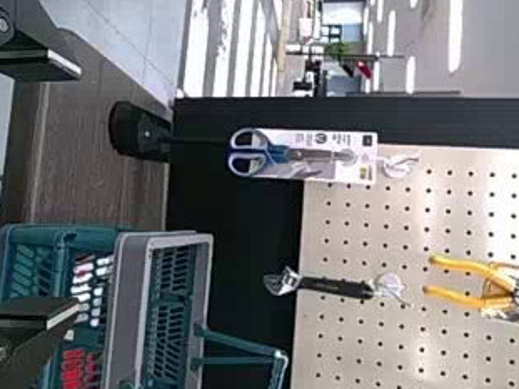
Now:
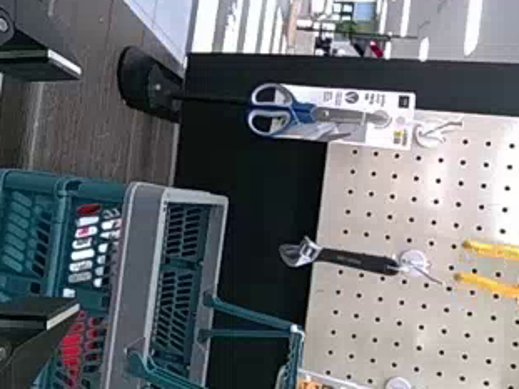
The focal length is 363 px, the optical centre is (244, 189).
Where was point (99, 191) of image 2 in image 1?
[93, 241]
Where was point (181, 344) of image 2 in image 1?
[174, 374]
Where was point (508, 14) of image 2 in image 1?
[486, 33]
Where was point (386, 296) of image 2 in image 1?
[366, 318]
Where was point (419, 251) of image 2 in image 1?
[394, 274]
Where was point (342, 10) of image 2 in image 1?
[330, 33]
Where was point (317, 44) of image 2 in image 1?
[308, 66]
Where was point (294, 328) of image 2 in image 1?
[278, 353]
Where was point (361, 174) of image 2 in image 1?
[336, 205]
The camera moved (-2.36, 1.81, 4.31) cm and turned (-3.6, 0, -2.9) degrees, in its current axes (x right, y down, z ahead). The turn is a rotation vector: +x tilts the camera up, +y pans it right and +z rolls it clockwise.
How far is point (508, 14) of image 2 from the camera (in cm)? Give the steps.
Match in image 1: (486, 33)
Lens distortion: small
Corrected for the turn = (486, 33) rotated by (3.6, 0, 2.9) degrees = (501, 18)
Parallax in x = 501 - 508 = -7 px, too small to triangulate
Depth by eye ≈ 316.2 cm
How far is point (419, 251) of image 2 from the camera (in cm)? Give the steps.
Match in image 1: (394, 274)
Lens distortion: small
Corrected for the turn = (394, 274) rotated by (3.6, 0, 2.9) degrees = (388, 258)
Parallax in x = 388 - 419 = -31 px
Pixels from centre = 388 - 244 = 144 px
Depth = (focal length * move right - pixels from centre * move ahead) / parallax = (363 * (-2.36) - 144 * 4.31) / (-31) = (-856.68 - 620.64) / (-31) = -1477.32 / (-31) = 47.7 cm
